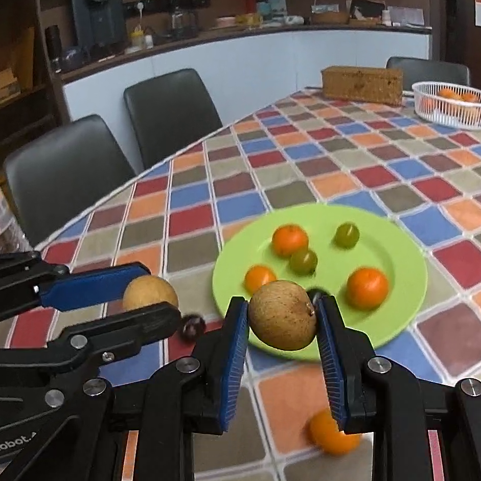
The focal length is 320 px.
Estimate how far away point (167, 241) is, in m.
0.407
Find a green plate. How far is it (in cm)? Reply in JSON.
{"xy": [384, 247], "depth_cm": 34.0}
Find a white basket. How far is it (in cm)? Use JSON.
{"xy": [457, 113], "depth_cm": 69.7}
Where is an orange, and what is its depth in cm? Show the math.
Location: (367, 287)
Edges: (367, 267), (367, 310)
Span in the image = 310 - 267 = 43 px
Physical span ≈ 3.9 cm
Distance from the camera = focal length × physical span / span in the image = 320 × 3.9 / 43 = 29.0 cm
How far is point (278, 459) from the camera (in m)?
0.179
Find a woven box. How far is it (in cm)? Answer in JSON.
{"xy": [352, 84], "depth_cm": 89.4}
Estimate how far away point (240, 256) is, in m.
0.346
